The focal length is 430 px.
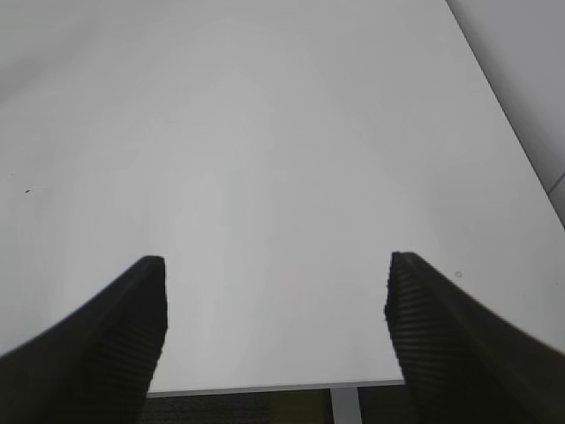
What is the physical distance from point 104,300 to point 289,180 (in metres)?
0.357

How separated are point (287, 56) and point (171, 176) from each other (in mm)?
235

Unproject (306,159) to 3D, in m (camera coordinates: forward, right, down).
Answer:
(0.463, 0.023, -0.039)

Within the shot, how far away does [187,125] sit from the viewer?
47.5 centimetres

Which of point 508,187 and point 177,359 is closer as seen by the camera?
point 177,359

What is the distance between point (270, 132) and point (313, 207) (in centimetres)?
10.7

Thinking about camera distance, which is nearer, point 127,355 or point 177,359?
point 127,355

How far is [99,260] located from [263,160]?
0.605ft

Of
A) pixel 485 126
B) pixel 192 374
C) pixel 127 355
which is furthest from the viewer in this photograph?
pixel 485 126

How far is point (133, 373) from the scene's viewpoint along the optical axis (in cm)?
9.6

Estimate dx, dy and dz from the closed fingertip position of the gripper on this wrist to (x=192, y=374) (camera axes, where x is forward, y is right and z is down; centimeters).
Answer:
(20.7, -6.8, 10.9)

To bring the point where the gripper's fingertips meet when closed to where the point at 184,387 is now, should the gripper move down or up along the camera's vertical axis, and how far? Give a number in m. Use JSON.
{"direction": "down", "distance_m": 0.116}

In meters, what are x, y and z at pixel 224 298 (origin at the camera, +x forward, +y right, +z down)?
(0.365, -0.051, 0.086)

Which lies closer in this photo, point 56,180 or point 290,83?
point 56,180

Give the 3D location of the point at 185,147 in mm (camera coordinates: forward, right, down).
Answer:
(457, -104, -51)

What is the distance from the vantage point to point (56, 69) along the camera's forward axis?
1.664 feet

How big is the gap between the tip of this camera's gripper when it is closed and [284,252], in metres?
0.275

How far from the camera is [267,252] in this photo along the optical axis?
0.393m

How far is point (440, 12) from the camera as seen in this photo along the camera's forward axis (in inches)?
25.71

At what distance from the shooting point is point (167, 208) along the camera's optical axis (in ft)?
1.349

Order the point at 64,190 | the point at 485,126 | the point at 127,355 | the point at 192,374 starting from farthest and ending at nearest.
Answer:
the point at 485,126 → the point at 64,190 → the point at 192,374 → the point at 127,355

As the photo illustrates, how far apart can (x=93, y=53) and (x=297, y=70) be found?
0.821 ft

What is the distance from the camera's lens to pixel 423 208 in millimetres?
436

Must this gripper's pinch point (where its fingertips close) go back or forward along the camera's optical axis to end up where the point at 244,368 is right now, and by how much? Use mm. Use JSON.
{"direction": "forward", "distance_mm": 212}

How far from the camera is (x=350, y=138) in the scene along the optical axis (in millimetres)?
486

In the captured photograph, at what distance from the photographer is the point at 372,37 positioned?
602 mm

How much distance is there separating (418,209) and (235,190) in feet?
0.607
